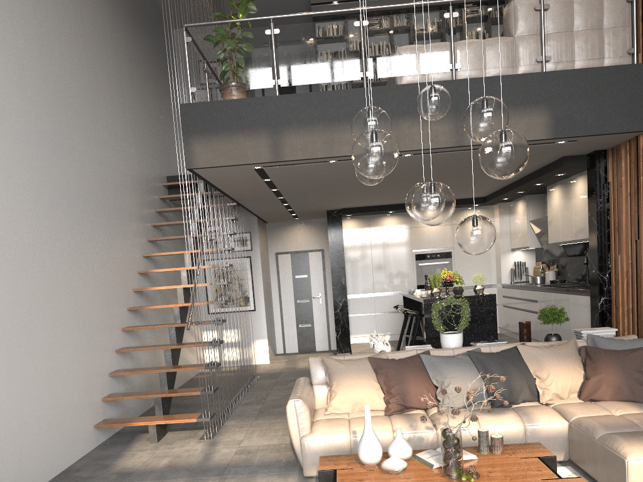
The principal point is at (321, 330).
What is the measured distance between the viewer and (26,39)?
4.77m

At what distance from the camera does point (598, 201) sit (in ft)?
19.4

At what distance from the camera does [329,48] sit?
16.9ft

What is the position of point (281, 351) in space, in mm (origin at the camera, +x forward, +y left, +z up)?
(11259, 817, -437)

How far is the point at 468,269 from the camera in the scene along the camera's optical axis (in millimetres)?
9912

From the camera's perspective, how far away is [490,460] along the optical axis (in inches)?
132

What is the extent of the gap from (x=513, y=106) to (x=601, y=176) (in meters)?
1.52

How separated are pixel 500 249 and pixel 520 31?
4.87 meters

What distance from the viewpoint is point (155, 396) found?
5702 millimetres

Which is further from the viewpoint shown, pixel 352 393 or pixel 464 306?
pixel 464 306

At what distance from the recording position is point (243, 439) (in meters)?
5.40

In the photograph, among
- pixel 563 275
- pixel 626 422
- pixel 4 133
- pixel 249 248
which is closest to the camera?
pixel 626 422

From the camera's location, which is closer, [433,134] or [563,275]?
[433,134]

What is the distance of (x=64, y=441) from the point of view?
4.93 m

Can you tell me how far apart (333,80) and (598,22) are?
248 centimetres

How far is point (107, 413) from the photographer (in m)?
5.84

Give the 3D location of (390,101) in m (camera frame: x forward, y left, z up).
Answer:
(5.10, -0.64, 2.12)

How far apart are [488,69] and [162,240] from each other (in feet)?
15.1

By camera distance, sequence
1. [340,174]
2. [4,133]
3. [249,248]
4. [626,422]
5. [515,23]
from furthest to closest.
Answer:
[249,248] → [340,174] → [515,23] → [4,133] → [626,422]

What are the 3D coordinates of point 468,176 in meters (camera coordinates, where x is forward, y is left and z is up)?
(6.94, -1.86, 1.95)

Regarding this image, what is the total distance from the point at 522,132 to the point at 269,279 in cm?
650

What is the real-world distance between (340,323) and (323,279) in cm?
161
